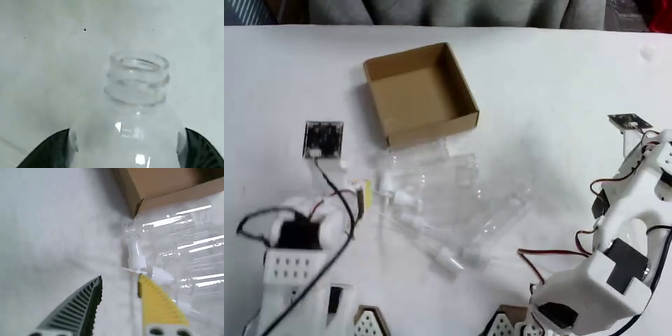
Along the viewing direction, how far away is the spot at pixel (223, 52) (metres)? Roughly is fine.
That's 0.16 m.
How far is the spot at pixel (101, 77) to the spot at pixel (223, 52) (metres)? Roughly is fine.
approx 0.07 m
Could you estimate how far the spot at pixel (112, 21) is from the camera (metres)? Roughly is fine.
It's about 0.17 m away.
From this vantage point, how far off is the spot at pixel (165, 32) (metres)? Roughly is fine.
Close to 0.16 m.
